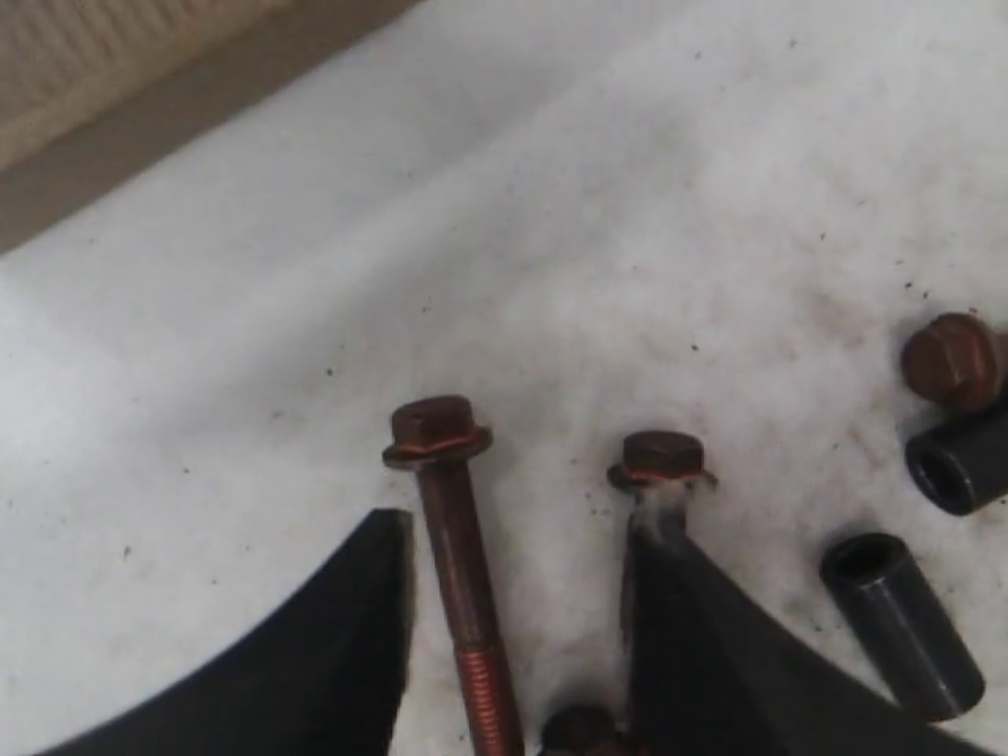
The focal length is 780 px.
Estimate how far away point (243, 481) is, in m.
0.147
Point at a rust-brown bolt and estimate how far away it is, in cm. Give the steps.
Position in the image: (435, 432)
Endpoints: (432, 399), (464, 706)
Span in the image = sqrt((464 - 432)^2 + (706 - 399)^2) = 309 px
Real span: about 6.0 cm
Depth = focal length * real span / span in the image = 780 * 6.0 / 309 = 15.1 cm
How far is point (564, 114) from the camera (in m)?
0.154
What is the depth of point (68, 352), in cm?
14.2
